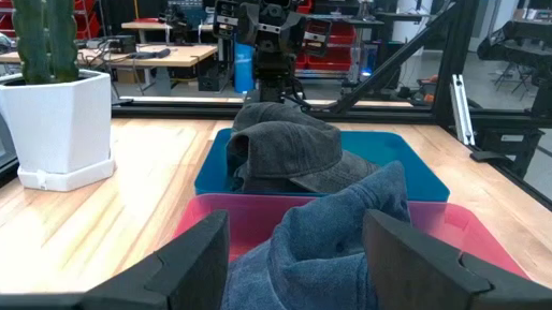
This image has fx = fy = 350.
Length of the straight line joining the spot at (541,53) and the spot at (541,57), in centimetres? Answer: It's about 2.8 centimetres.
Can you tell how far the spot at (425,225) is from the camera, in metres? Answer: The camera is 0.346 metres from the spot at (425,225).
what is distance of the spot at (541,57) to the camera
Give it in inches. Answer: 31.7 inches or so.
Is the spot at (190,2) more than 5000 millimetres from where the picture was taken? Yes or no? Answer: no
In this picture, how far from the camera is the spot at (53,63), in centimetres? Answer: 44.7 centimetres.
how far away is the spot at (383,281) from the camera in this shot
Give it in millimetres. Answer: Approximately 91 millimetres.
